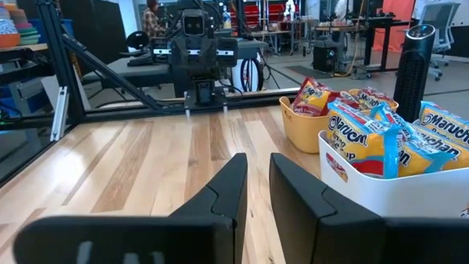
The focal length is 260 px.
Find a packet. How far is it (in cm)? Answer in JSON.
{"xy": [465, 132], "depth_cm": 26.6}
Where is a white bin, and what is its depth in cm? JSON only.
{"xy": [433, 194], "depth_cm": 26.8}
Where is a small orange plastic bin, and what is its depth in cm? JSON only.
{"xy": [303, 127], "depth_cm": 47.2}
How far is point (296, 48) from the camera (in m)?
4.76
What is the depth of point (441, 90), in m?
3.41
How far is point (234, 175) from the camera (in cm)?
8.2
